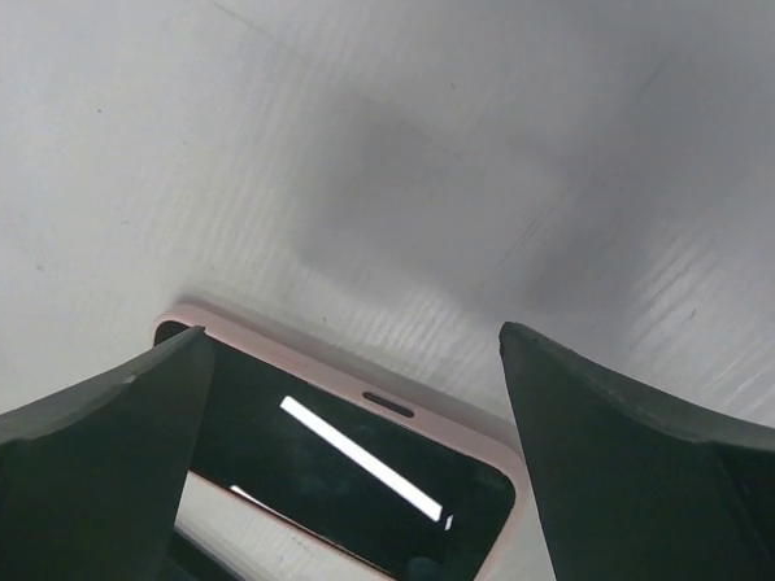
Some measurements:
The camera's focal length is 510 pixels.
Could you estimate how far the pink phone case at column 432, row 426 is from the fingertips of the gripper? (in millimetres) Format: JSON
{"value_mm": 58}

